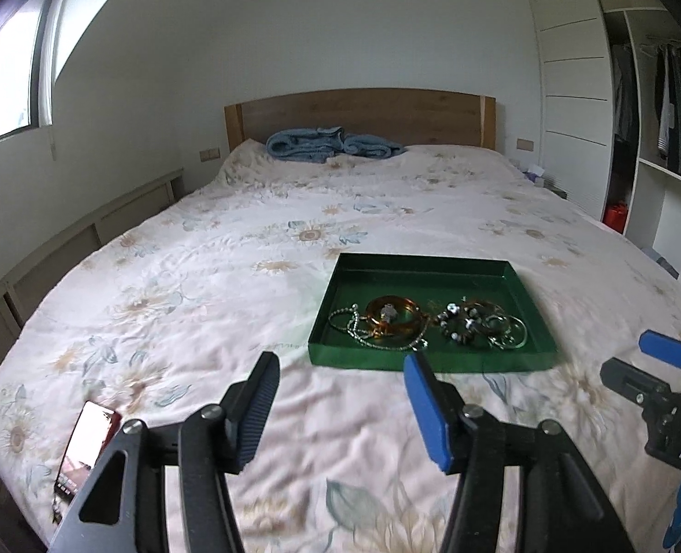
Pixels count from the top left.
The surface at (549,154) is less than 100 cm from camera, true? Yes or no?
no

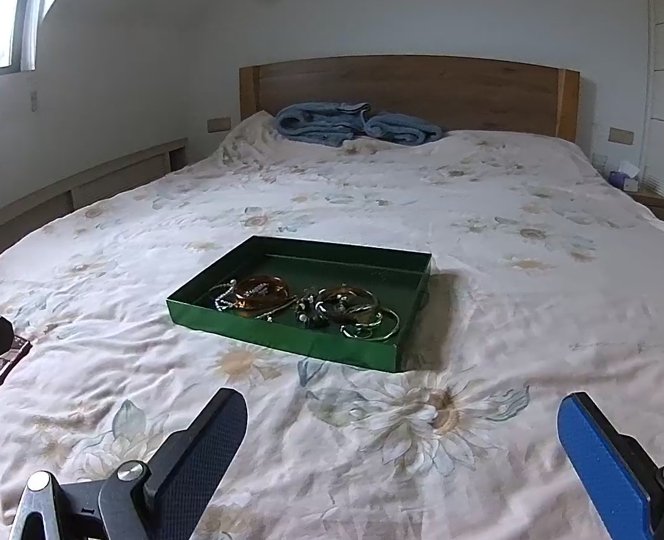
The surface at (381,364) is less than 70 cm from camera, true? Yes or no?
yes

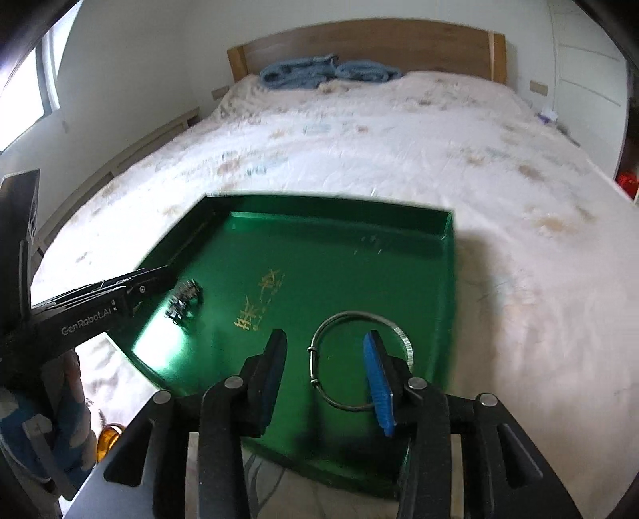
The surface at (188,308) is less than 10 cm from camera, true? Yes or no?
no

